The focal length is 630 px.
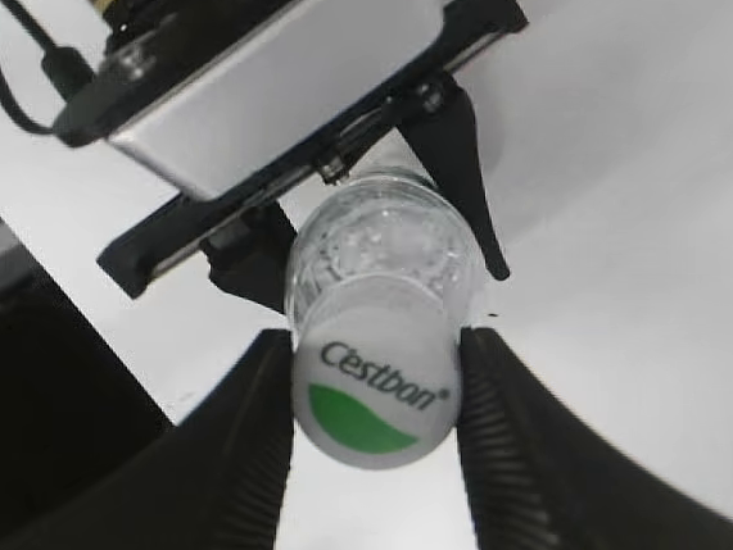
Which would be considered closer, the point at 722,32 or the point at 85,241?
the point at 722,32

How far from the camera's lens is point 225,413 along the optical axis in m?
0.089

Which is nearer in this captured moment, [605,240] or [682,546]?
[682,546]

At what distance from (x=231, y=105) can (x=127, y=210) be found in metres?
0.207

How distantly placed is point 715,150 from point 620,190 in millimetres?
39

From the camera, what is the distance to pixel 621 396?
0.936 ft

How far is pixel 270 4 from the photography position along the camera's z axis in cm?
11.1

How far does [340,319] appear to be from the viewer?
0.362ft

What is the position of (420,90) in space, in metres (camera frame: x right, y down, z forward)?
(0.016, -0.056, 0.189)

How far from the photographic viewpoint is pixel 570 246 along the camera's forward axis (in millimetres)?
273

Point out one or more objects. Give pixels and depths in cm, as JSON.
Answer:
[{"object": "white cap", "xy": [378, 390], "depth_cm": 11.1}]

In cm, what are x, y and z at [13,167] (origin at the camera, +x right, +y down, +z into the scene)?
(-16.8, -5.2, 30.6)

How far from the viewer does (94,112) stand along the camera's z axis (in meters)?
0.119

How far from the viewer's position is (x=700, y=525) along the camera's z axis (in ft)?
0.206

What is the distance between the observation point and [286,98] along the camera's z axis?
0.384 feet

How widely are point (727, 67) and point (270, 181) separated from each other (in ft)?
0.621

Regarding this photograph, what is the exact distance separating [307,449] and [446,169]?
0.585 ft

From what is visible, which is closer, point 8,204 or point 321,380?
point 321,380
